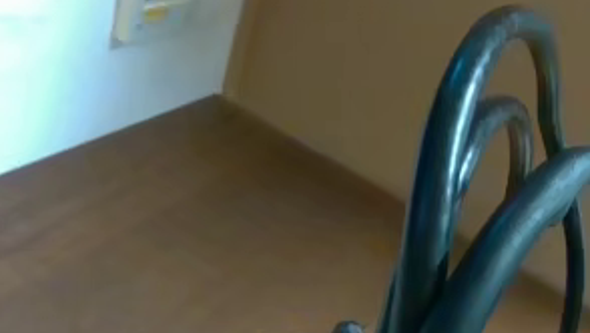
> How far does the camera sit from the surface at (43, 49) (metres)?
About 0.728 m.
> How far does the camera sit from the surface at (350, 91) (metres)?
About 0.926 m.
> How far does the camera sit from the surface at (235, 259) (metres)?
About 0.752 m.
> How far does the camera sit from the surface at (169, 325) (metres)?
About 0.654 m.
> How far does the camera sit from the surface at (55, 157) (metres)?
About 0.828 m.
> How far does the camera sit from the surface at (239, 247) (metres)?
About 0.770 m.
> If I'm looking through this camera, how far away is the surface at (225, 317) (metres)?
I'd say 0.676 m.
